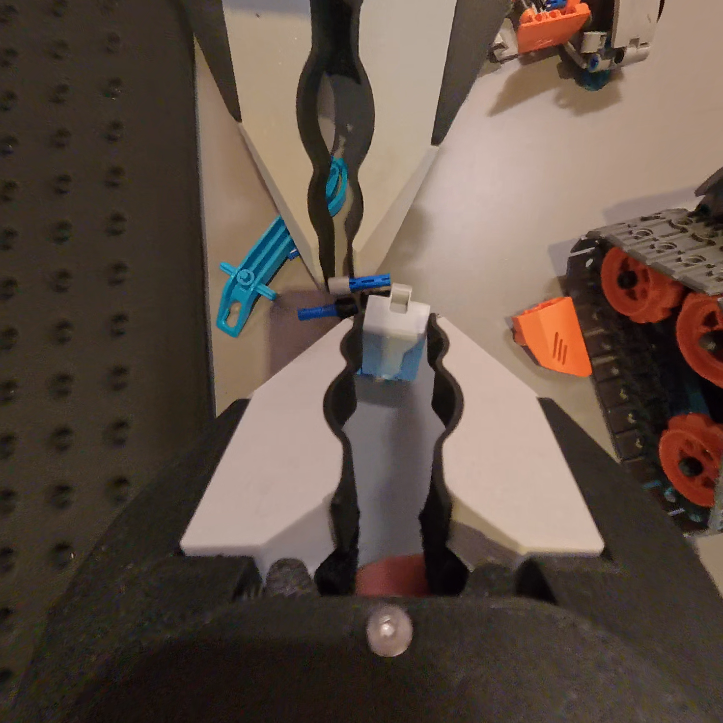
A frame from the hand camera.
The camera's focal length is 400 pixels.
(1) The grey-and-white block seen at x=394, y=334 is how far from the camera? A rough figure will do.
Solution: Depth: 15 centimetres.
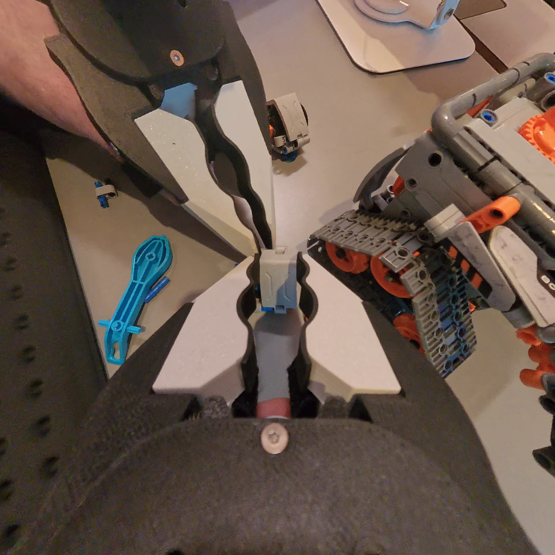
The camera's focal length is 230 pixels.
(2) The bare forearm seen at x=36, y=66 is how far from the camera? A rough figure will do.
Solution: Depth: 11 centimetres.
